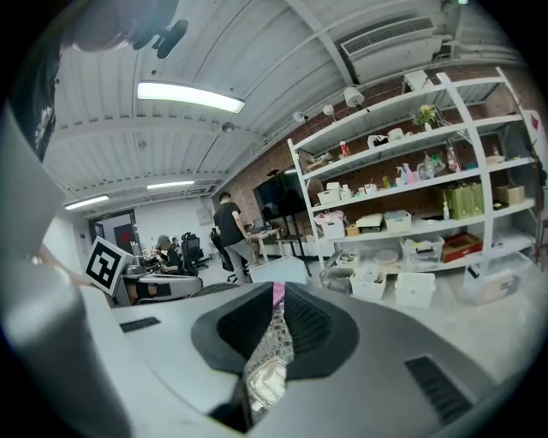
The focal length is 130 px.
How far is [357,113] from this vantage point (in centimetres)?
95.4

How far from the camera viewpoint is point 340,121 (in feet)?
3.568

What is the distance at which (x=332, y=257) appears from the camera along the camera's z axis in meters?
1.678

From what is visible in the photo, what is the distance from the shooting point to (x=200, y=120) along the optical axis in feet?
5.215

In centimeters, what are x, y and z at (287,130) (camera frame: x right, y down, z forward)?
(19.1, -162.6, 207.4)

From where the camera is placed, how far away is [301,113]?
1412 mm

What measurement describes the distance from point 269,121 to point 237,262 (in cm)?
265.7

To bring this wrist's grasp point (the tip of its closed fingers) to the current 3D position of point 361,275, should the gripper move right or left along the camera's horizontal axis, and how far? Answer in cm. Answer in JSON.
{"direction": "right", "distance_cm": 91.9}

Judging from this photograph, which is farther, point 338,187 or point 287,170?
point 287,170

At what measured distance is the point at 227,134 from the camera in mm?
1970

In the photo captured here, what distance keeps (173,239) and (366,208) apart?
4062 millimetres

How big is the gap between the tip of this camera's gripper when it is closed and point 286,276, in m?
1.470

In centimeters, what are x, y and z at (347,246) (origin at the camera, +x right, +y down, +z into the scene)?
(112.8, 43.5, 190.2)

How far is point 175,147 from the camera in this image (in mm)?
1952

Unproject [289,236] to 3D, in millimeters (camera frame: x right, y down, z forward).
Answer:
(230, 296, 2247)

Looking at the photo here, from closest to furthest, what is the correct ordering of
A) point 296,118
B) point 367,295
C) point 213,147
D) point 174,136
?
1. point 367,295
2. point 296,118
3. point 174,136
4. point 213,147

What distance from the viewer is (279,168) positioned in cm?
252.2

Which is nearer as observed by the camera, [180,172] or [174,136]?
[174,136]

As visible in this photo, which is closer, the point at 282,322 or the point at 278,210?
the point at 282,322

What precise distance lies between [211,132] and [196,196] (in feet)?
11.049

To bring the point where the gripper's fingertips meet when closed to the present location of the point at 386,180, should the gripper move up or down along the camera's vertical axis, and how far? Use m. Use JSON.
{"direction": "up", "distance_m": 0.475}

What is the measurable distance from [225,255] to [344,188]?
207.8 cm

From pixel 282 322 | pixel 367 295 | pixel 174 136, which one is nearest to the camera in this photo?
pixel 282 322

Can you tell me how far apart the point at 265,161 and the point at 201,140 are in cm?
138.9

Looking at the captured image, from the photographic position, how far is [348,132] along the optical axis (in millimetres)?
1302

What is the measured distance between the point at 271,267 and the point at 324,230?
80.5cm

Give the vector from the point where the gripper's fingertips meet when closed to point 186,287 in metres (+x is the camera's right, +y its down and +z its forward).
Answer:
(-0.134, 0.052, 0.058)
